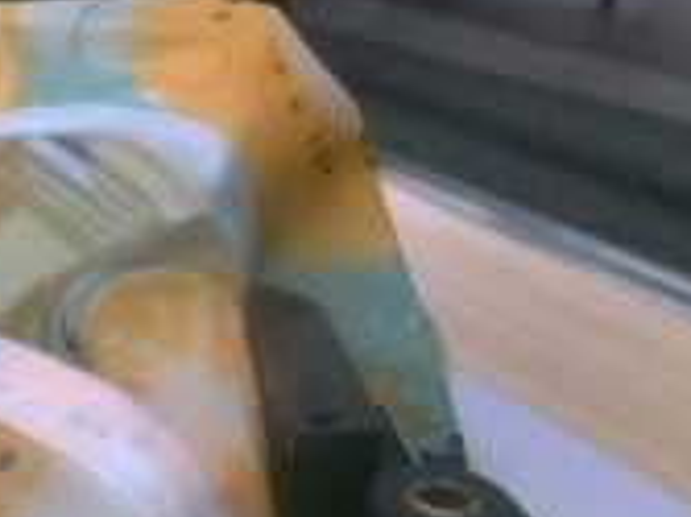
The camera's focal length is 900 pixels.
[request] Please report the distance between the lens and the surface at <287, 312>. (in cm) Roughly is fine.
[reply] Roughly 10 cm from the viewpoint.
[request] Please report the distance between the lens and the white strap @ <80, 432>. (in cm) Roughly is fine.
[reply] Roughly 6 cm from the viewpoint.
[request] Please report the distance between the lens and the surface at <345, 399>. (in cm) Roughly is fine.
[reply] Roughly 8 cm from the viewpoint.
